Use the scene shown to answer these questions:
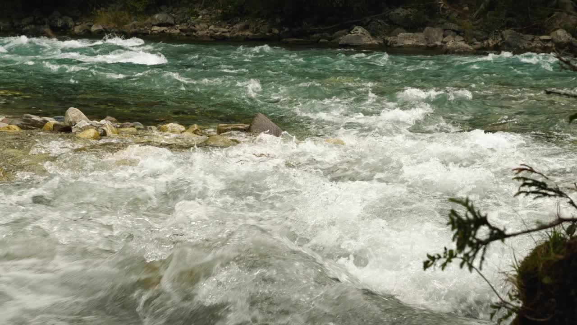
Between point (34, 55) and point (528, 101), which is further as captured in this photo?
point (34, 55)

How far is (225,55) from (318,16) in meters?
6.65

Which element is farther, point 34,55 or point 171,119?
point 34,55

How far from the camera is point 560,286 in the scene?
171 cm

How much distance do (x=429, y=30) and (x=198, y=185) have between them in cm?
1475

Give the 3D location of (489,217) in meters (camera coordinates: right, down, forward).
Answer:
(1.74, 0.48, 4.08)

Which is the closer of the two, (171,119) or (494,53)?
(171,119)

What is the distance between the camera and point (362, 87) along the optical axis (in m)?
10.4

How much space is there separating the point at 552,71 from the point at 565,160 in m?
6.97

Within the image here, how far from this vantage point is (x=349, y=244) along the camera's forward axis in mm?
3725

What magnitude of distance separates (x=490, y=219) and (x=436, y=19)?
1636 cm

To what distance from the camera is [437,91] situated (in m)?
9.69

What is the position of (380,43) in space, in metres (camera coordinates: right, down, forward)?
(3.41, -4.41, 17.48)

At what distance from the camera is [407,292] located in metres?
3.15

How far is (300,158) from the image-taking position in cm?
593

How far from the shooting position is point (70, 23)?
24.2m

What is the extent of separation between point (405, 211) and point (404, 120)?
3.95 metres

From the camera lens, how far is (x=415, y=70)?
483 inches

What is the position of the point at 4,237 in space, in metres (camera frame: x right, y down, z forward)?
(-2.25, 0.60, 3.75)

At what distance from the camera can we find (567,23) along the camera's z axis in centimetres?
1672

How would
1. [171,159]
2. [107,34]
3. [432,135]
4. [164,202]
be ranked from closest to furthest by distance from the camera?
[164,202] < [171,159] < [432,135] < [107,34]

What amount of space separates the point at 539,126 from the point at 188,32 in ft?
56.7

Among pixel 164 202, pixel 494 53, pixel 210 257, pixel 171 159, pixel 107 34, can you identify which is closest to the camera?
pixel 210 257
